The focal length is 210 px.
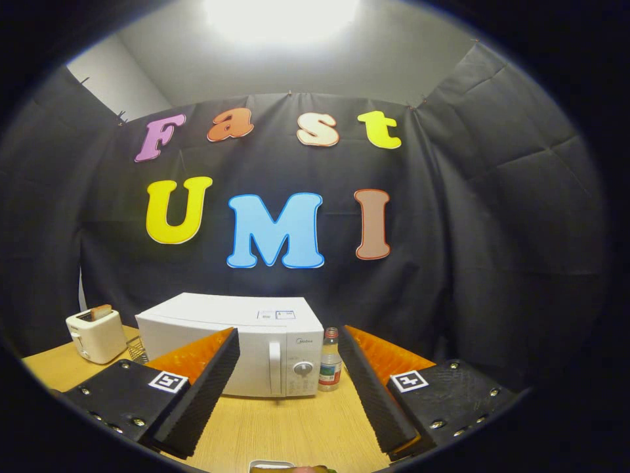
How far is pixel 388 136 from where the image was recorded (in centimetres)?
87.5

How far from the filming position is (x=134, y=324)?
0.63 meters

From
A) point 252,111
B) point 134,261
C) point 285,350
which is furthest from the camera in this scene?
point 252,111

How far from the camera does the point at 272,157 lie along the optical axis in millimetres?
814

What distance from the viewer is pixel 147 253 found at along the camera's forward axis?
2.279 feet

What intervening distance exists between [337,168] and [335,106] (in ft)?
1.47

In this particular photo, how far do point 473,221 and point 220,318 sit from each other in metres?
0.86

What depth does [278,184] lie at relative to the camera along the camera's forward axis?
797 millimetres

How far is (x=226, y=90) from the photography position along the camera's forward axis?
1038 millimetres

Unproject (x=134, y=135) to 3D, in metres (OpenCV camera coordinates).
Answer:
(-1.008, -0.698, 0.770)

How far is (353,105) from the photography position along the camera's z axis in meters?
0.91

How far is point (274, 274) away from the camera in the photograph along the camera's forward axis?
73.5cm

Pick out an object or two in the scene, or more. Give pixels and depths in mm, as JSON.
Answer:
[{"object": "shut microwave", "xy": [252, 364], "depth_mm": 341}]

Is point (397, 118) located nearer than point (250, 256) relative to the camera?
No

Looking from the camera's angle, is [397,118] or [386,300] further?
[397,118]

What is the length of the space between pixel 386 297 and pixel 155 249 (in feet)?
3.13

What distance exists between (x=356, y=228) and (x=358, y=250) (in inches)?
3.63

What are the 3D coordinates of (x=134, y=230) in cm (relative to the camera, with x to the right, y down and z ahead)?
(-78.5, -3.9, 69.8)
